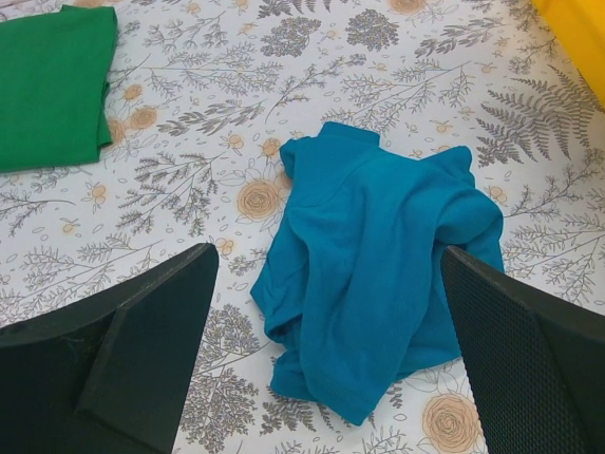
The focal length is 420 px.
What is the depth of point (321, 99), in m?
0.42
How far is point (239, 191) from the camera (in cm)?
38.4
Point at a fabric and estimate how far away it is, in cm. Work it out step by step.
Pixel: (348, 292)
Edges: (347, 419), (402, 157)
Size in pixels = √((402 − 347)² + (419 − 157)²) = 268 px
Real size ≈ 18.2 cm
Distance from the camera = focal length × real size / size in pixels = 420 × 18.2 / 268 = 28.5 cm
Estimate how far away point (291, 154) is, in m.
0.35
